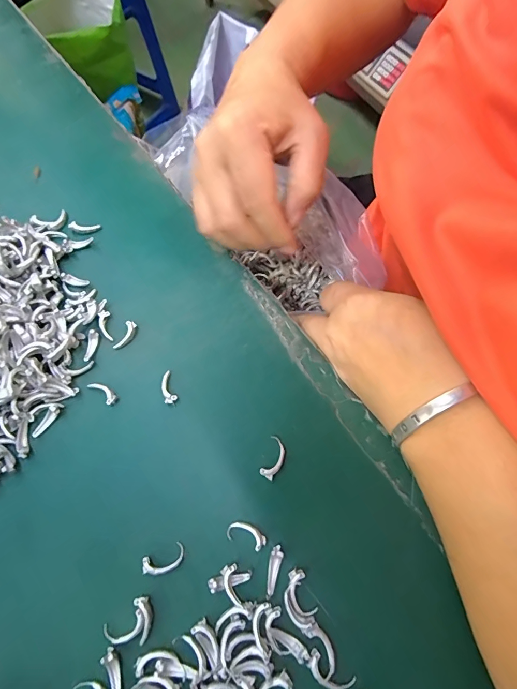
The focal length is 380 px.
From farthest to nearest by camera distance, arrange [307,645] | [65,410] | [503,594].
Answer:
[65,410] > [307,645] > [503,594]

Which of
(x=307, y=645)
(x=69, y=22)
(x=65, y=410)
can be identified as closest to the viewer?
(x=307, y=645)

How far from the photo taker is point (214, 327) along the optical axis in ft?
0.79

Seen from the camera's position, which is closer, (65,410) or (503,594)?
(503,594)

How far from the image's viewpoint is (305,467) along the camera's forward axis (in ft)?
0.69

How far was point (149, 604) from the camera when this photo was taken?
0.599ft

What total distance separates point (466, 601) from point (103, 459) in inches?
7.53

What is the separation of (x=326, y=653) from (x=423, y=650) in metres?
0.05

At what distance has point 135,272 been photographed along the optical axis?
0.26 metres

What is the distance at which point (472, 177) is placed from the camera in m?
0.18

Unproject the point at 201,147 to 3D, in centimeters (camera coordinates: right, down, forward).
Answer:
(-3.2, -11.2, 21.4)

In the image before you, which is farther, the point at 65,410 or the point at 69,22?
the point at 69,22

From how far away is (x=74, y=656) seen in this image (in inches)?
6.98

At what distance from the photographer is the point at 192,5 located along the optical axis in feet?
4.72

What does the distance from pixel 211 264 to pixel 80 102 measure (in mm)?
200

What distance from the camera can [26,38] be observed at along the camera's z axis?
0.34 metres

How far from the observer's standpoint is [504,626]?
0.15 meters

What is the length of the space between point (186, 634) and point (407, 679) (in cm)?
10.7

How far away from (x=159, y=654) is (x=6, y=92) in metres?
0.42

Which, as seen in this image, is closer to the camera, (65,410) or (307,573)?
(307,573)

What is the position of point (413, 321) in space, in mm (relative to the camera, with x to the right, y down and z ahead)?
(79, -12, 193)

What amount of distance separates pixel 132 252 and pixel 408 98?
19.1 centimetres

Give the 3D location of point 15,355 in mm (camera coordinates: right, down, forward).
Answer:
(-142, 6, 220)
